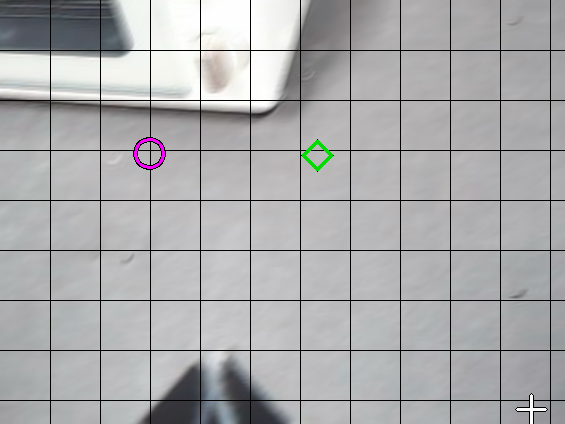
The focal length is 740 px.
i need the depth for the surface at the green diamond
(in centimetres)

53.4 centimetres

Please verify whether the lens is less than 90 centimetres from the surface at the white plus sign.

Yes

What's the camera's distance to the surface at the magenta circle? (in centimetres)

55.3 centimetres

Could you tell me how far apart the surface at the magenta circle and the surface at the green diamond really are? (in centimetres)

12.6 centimetres

